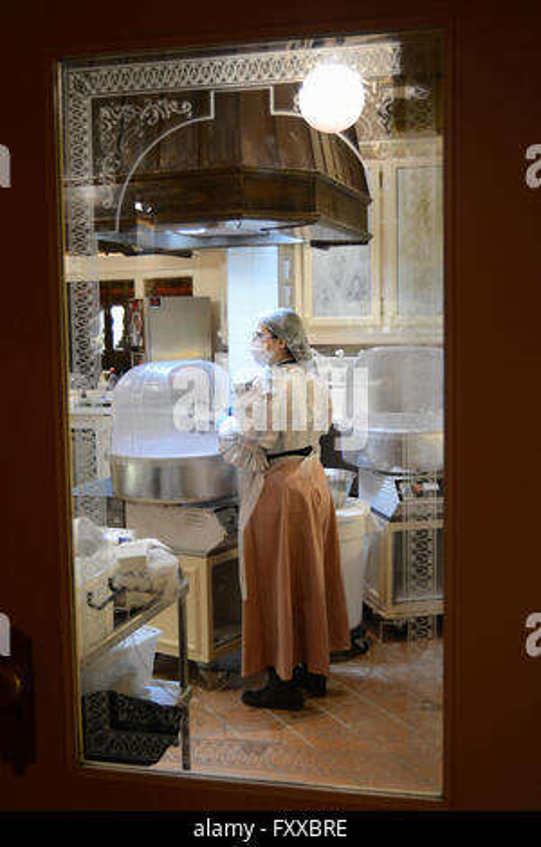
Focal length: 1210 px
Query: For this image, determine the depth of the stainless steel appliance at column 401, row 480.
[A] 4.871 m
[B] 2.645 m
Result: A
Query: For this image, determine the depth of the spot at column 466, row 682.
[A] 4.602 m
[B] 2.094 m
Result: A
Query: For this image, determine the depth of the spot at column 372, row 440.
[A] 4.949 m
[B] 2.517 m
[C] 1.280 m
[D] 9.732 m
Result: A
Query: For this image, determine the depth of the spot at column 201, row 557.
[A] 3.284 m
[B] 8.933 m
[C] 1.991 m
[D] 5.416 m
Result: D
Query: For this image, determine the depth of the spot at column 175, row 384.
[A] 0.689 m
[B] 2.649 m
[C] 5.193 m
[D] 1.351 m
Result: C
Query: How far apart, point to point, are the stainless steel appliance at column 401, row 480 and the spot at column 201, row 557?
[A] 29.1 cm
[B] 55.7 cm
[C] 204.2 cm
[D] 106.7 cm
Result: D
